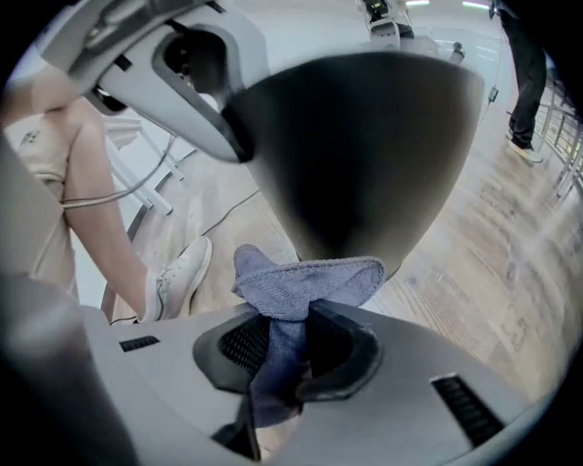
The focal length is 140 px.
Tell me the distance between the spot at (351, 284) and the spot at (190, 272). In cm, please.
35.6 cm or so.
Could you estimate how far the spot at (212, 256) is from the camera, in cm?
Estimated at 35.8 cm.
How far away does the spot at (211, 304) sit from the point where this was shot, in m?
Looks like 0.270 m.
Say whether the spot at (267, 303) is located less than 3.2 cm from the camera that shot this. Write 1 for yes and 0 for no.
0
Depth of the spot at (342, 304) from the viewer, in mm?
About 81 mm from the camera.
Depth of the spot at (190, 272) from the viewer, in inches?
It's roughly 11.4 in from the lens.
